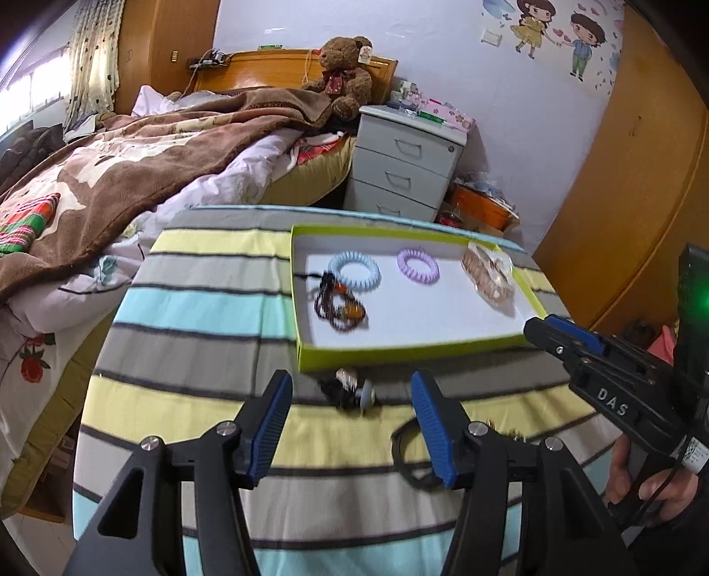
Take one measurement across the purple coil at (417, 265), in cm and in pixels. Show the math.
Actual size ≈ 5.5 cm
Edges: (398, 254), (438, 279)
Apparent size = √((438 - 398)² + (279 - 254)²) = 47 px
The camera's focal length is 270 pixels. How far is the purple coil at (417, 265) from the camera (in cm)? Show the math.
Depth = focal length × actual size / apparent size = 270 × 5.5 / 47 = 31.6 cm
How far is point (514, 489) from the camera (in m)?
0.156
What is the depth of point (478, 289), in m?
0.303
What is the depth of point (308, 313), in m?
0.236
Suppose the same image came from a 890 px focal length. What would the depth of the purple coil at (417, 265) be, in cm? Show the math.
Depth = focal length × actual size / apparent size = 890 × 5.5 / 47 = 104.1 cm
